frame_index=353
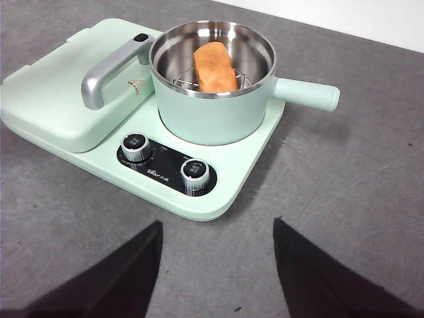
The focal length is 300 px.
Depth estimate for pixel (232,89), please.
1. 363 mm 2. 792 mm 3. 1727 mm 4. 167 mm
1
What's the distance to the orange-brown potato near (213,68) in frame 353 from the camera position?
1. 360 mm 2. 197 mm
1
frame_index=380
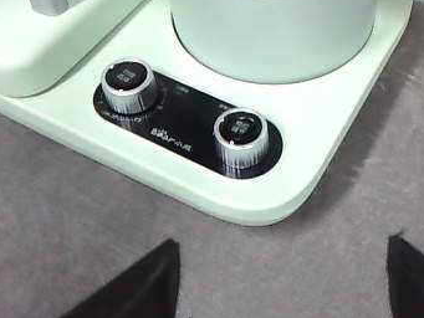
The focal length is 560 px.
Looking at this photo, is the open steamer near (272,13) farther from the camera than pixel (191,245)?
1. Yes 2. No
2
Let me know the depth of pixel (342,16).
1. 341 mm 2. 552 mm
1
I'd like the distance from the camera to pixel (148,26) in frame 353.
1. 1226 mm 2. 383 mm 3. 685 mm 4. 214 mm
3
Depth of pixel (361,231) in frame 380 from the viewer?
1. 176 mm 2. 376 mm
2
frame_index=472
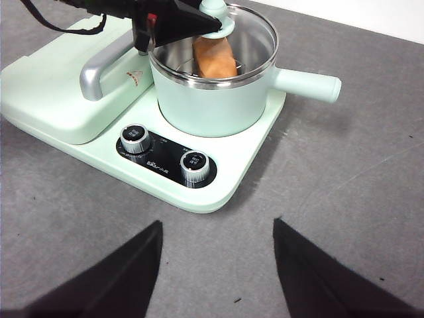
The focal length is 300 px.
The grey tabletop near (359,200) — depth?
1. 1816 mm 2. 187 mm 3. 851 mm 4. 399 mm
4
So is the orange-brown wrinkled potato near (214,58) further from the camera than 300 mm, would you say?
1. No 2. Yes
2
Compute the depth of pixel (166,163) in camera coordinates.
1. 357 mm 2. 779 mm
1
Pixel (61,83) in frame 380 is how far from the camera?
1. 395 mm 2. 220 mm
1
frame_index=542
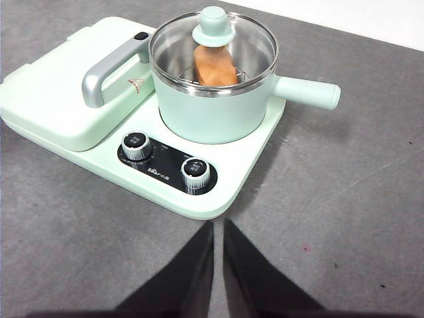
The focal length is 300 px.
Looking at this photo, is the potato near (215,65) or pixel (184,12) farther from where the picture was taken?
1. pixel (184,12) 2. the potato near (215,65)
1
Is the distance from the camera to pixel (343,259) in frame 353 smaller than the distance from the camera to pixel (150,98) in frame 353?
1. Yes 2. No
1
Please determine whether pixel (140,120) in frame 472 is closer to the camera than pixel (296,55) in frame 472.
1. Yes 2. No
1
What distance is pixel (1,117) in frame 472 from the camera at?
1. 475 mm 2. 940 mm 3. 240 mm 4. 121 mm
1
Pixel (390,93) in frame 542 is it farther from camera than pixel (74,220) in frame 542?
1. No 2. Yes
2
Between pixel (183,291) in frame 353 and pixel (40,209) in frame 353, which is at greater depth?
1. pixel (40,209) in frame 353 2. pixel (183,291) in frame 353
1
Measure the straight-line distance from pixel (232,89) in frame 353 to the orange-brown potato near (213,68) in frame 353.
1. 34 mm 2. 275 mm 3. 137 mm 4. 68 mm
1
